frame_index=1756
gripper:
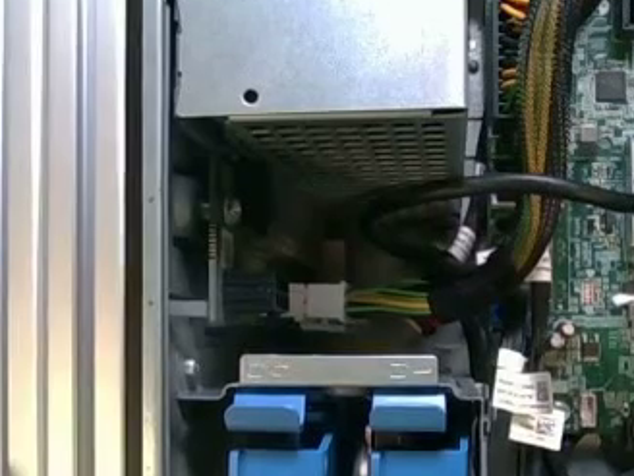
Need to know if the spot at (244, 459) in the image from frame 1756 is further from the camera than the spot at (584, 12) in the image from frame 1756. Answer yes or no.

No

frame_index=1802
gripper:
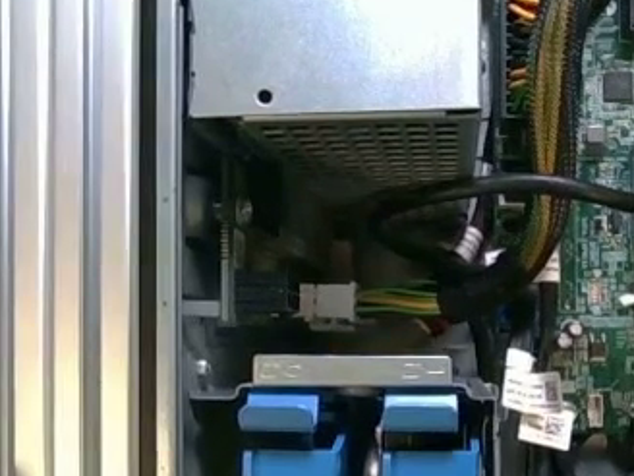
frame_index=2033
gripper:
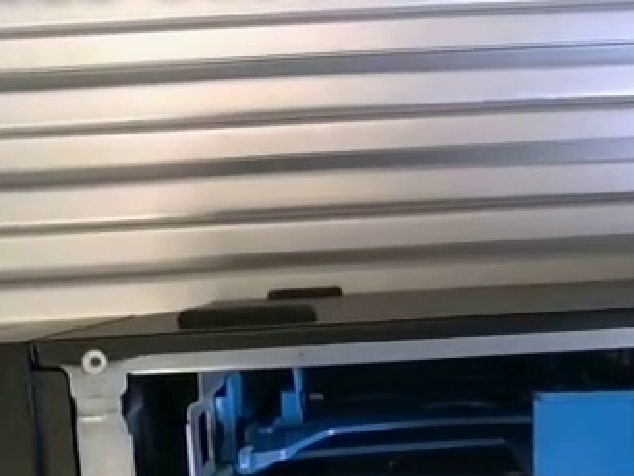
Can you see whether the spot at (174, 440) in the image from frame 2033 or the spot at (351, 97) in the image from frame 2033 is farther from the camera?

The spot at (351, 97) in the image from frame 2033

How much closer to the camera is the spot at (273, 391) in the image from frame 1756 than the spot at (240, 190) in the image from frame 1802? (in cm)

3 cm

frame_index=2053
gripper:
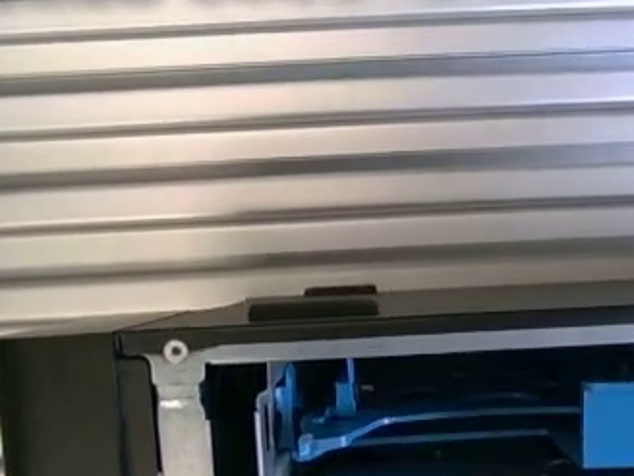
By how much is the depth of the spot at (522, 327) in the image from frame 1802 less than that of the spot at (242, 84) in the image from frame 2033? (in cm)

9 cm

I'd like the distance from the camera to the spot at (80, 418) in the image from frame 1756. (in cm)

34 cm

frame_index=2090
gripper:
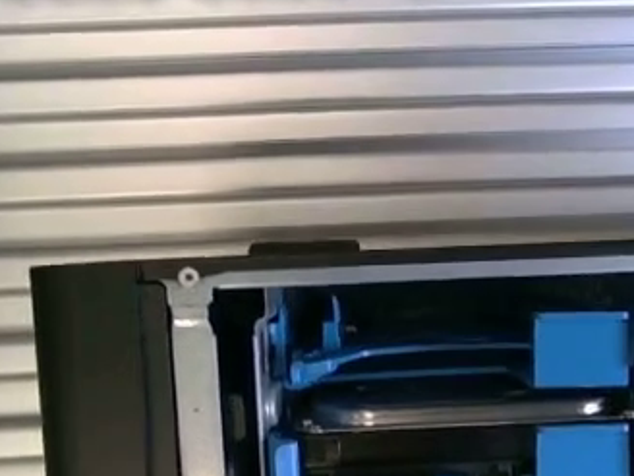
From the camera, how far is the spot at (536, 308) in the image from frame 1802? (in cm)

25 cm

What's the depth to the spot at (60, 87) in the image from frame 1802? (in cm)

37 cm

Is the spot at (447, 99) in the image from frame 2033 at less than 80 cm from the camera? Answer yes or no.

Yes

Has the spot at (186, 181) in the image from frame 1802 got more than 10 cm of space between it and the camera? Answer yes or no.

Yes

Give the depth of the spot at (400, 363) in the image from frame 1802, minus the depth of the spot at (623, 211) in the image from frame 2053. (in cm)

-16 cm

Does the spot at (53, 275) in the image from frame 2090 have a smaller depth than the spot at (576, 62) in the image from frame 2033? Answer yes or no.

Yes

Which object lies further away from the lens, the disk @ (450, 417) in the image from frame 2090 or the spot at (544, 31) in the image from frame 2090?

The spot at (544, 31) in the image from frame 2090

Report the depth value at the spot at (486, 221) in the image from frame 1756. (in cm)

30 cm

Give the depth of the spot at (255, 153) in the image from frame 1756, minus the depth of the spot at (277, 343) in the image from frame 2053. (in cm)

3 cm

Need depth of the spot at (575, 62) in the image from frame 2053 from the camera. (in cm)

33 cm

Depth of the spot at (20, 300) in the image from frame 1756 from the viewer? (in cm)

36 cm

